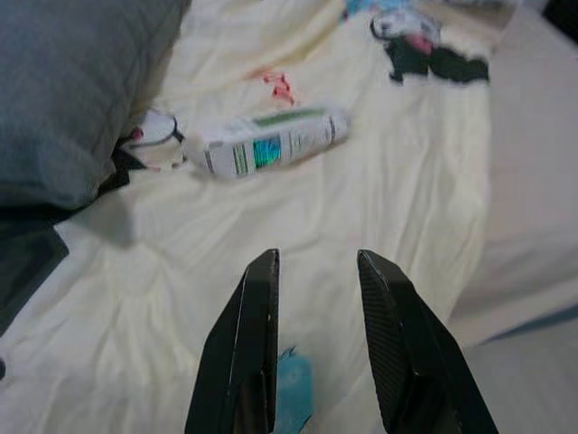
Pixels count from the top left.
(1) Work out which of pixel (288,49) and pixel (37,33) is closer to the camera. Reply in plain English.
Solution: That would be pixel (37,33).
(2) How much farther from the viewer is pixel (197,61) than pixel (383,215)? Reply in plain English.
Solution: 110 mm, approximately.
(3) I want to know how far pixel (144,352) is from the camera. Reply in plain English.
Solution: It's 244 mm away.
